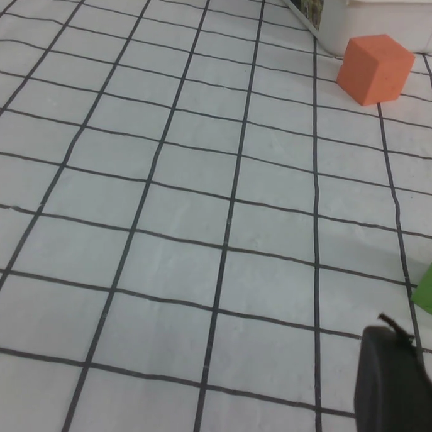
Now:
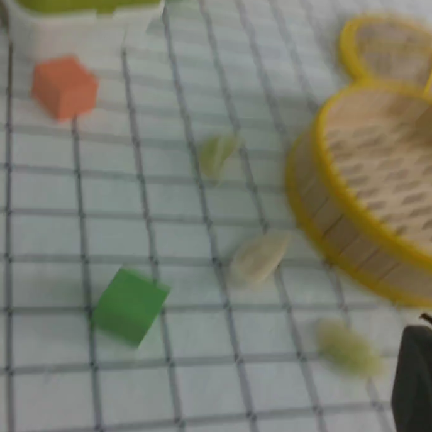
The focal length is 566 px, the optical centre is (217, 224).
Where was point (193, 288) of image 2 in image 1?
out of view
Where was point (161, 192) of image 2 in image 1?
out of view
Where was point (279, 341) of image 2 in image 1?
out of view
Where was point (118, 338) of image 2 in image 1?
out of view
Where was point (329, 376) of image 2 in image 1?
out of view
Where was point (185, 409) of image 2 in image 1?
out of view
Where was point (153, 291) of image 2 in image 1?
out of view
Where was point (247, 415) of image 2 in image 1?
out of view
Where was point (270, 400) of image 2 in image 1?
out of view
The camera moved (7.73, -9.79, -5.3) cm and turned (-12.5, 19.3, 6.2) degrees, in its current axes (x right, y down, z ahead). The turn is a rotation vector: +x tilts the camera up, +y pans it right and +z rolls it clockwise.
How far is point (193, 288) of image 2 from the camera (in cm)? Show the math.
In image 1: out of view, so can't triangulate
Estimated depth ≈ 39.9 cm
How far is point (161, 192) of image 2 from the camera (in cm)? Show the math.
In image 1: out of view, so can't triangulate
Estimated depth ≈ 43.9 cm
